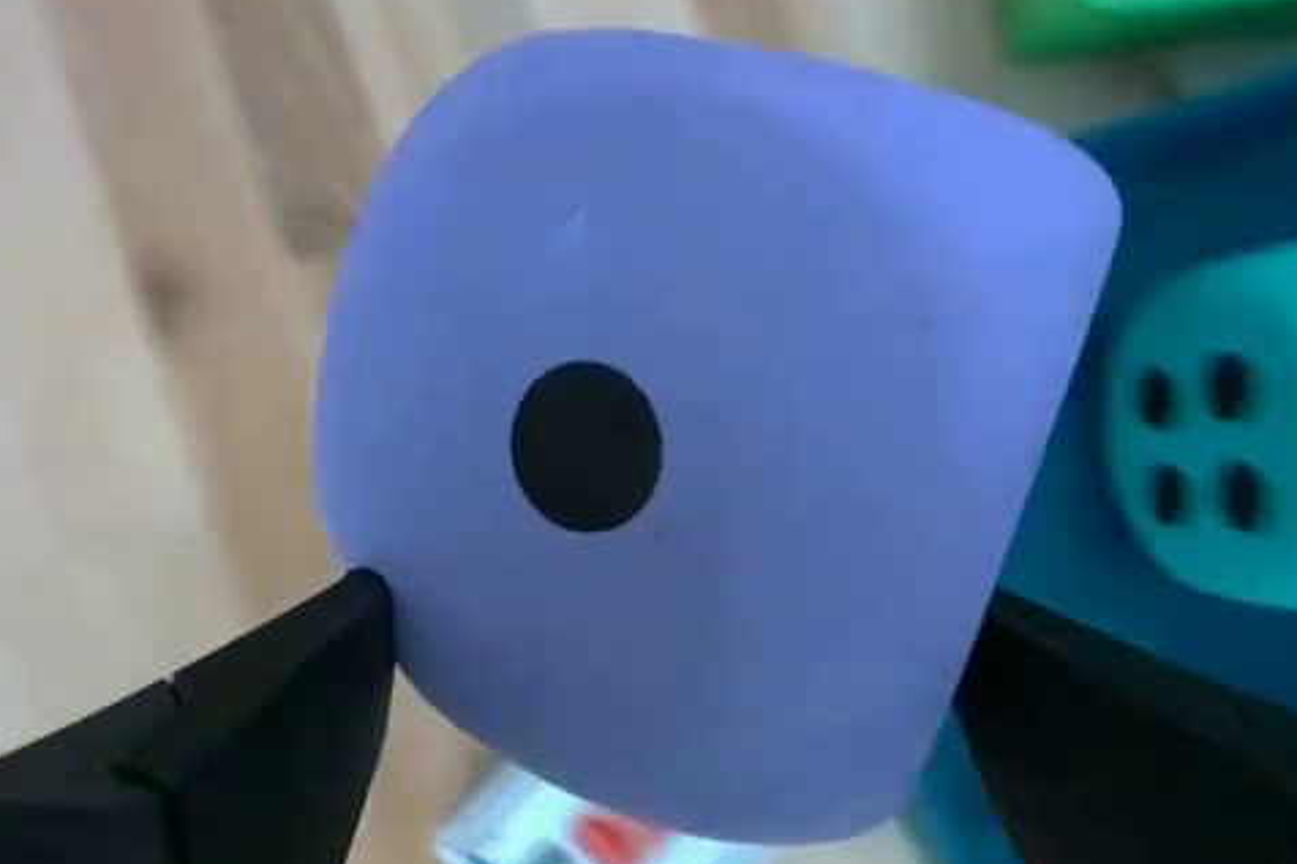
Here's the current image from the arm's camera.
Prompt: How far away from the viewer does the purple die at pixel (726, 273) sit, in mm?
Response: 80 millimeters

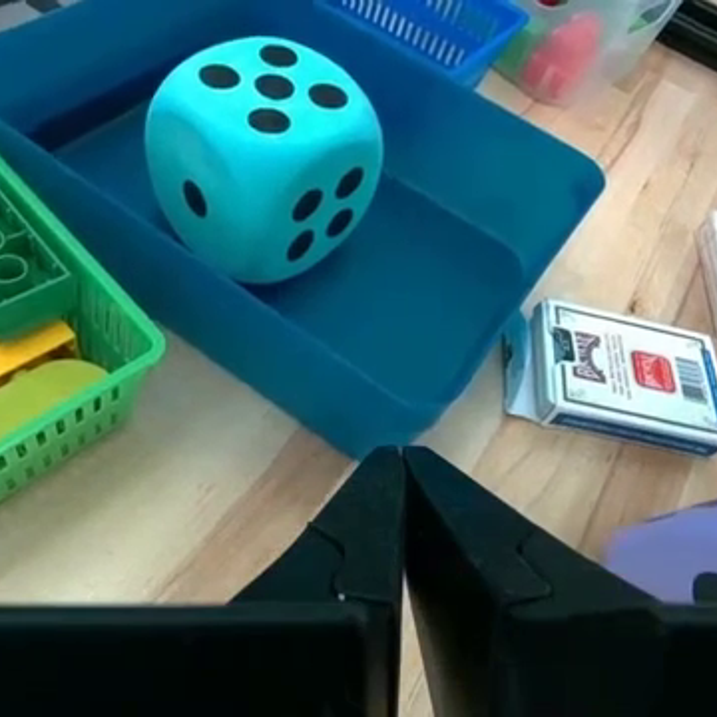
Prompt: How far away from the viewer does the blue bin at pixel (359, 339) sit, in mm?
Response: 312 millimeters

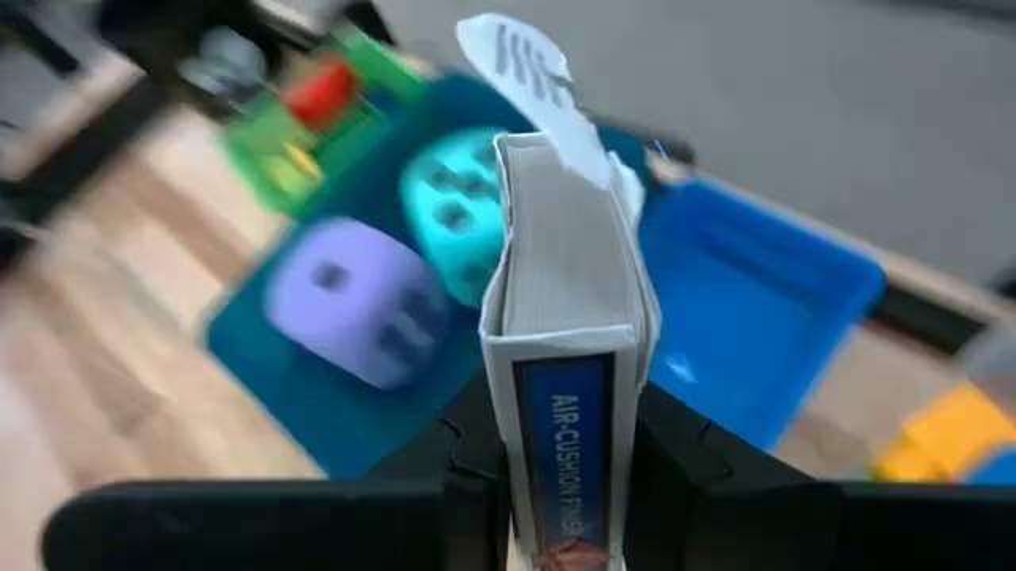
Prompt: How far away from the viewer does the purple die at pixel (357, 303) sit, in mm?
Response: 286 millimeters

